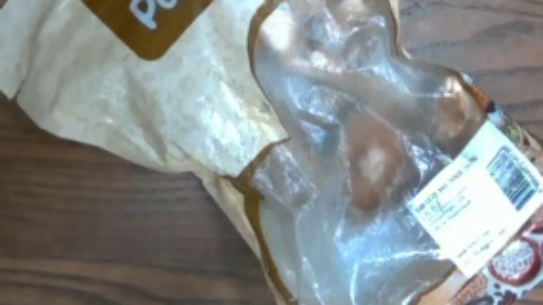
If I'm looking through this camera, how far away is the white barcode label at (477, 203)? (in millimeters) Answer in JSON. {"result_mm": 232}
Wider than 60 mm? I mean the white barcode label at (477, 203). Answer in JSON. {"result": false}
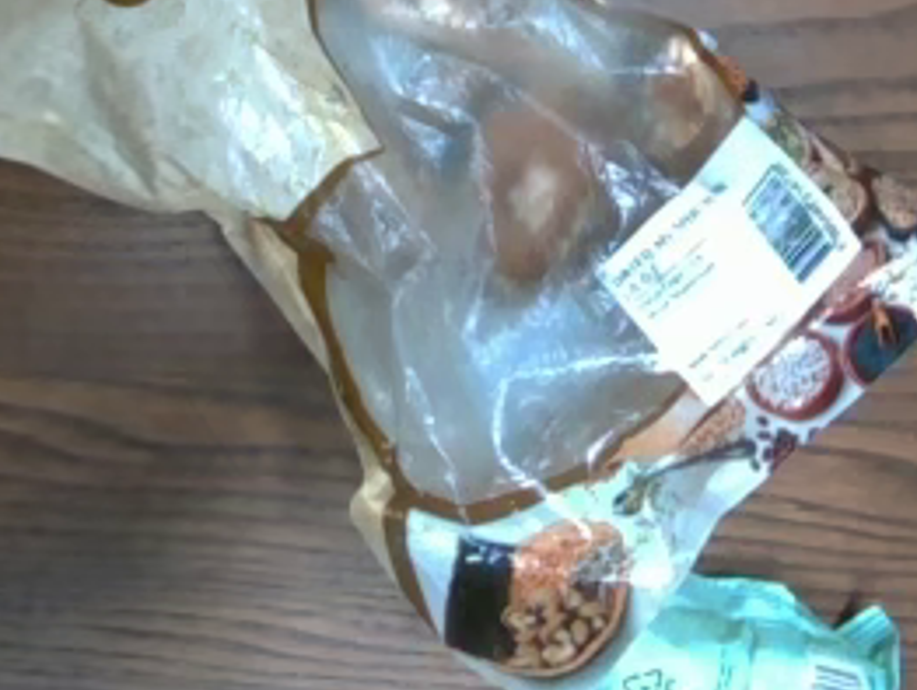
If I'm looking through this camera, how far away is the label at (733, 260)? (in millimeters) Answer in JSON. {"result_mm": 233}
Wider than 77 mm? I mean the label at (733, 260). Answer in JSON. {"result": false}
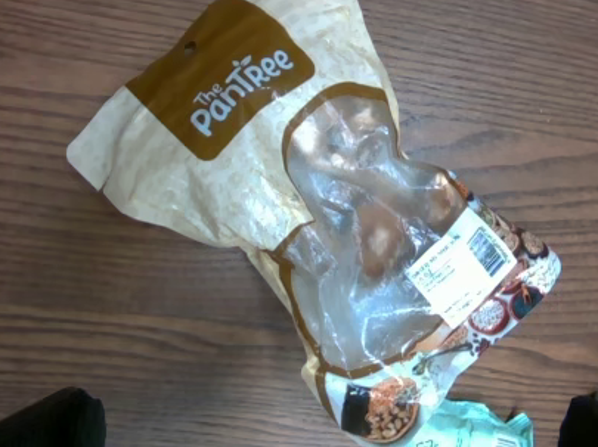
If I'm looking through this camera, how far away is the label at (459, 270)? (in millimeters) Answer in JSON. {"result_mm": 233}
